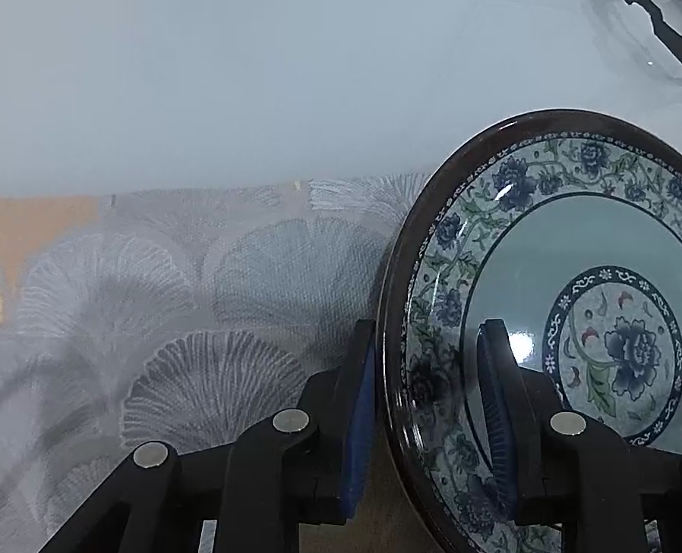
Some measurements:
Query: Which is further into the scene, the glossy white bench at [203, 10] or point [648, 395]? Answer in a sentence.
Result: In this photo, of the glossy white bench at [203, 10] and point [648, 395], the more distant one is the glossy white bench at [203, 10].
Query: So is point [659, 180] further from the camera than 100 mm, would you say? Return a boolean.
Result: True
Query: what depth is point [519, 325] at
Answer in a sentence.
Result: Point [519, 325] appears at a camera distance of 131 mm.
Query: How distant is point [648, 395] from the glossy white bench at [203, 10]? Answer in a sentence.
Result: Measured point to point, the glossy white bench at [203, 10] and point [648, 395] are 232 mm apart.
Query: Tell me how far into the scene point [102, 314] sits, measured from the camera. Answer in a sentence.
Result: The image puts point [102, 314] at a depth of 122 mm.
